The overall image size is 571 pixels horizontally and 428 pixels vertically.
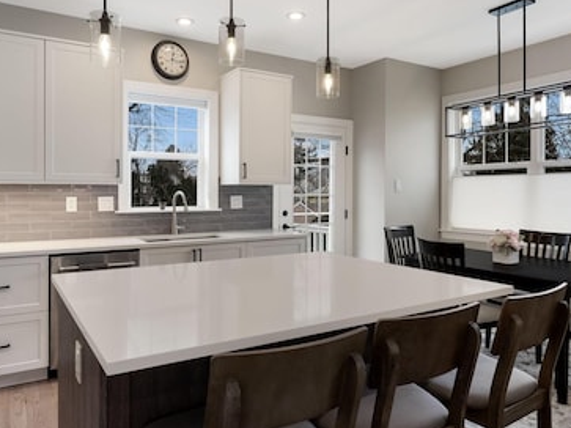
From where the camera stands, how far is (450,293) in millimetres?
1839

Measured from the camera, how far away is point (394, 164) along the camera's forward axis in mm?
5053

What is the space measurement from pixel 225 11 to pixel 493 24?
2.23 metres

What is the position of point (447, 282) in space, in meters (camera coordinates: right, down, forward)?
(0.69, 0.29, 2.07)

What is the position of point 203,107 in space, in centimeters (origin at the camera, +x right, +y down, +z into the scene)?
(-77, -99, 441)

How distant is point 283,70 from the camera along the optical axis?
4867 mm

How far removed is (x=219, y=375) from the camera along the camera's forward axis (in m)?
0.97

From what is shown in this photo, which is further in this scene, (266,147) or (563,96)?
(266,147)

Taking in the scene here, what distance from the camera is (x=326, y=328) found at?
1.44 metres

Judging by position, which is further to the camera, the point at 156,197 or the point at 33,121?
the point at 156,197

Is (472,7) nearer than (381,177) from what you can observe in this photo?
Yes

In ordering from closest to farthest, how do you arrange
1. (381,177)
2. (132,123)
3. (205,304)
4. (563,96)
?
(205,304) → (563,96) → (132,123) → (381,177)

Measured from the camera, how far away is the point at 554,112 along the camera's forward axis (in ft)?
13.9

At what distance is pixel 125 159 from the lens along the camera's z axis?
4.02 m

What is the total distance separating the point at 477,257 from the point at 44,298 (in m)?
3.20

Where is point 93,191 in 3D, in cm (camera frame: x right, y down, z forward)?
(-158, -19, 385)

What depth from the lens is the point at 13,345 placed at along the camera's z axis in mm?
3046

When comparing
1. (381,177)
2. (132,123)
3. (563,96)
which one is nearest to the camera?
(563,96)

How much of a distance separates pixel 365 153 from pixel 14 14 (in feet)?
11.5

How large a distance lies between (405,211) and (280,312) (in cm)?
386

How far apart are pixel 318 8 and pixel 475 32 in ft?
4.98

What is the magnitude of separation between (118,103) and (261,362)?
10.5 feet

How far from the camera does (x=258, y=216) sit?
475cm
